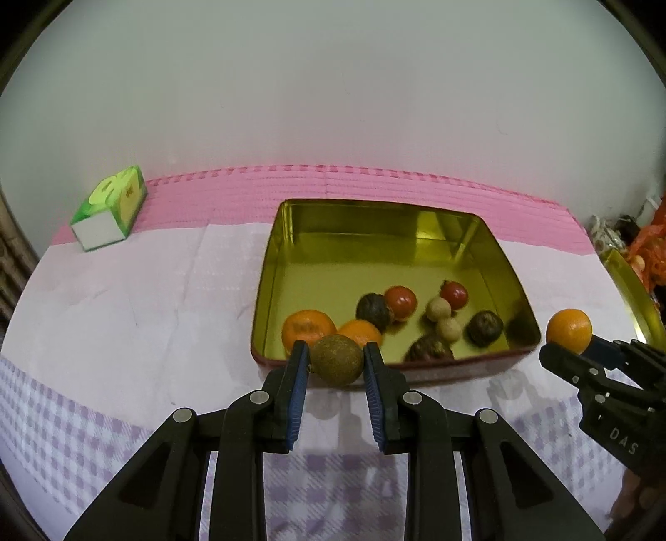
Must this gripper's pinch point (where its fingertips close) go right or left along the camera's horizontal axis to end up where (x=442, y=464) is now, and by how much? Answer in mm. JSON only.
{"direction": "right", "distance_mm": 28}

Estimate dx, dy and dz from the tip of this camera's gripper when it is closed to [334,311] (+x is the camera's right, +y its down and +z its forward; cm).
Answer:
(0.2, -0.7, 9.9)

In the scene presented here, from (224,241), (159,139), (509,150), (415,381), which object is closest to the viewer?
(415,381)

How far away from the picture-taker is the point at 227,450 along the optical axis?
52 mm

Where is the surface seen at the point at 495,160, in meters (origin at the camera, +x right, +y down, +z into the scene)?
(0.311, -0.231, 0.379)

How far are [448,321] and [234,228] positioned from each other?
260 mm

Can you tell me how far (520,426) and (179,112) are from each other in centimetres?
61.1

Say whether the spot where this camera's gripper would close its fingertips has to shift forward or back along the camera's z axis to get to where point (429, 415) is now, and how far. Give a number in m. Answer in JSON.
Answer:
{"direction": "back", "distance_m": 0.063}

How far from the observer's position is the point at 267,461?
144mm

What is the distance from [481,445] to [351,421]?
0.132 metres

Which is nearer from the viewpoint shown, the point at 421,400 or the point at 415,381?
the point at 421,400

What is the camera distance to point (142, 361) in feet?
0.586

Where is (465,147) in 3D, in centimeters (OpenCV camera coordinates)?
(23.8, -24.0, 36.7)

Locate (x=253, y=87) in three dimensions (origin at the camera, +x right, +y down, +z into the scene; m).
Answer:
(-0.121, -0.294, 0.292)

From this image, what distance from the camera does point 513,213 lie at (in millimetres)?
371

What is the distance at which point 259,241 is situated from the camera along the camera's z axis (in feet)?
0.922

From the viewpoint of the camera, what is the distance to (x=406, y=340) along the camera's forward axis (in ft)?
0.703

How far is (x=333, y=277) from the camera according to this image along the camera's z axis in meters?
0.254

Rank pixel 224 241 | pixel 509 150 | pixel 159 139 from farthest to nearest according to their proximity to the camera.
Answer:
pixel 509 150
pixel 159 139
pixel 224 241

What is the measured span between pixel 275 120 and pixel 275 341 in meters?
0.335

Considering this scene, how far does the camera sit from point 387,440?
2.51 inches

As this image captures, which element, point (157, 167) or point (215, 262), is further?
point (157, 167)

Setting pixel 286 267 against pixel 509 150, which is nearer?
pixel 286 267

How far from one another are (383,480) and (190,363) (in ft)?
0.587

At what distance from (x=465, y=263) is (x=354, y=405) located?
211 millimetres

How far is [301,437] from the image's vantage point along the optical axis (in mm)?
159

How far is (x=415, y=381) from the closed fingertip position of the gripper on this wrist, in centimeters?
8.9
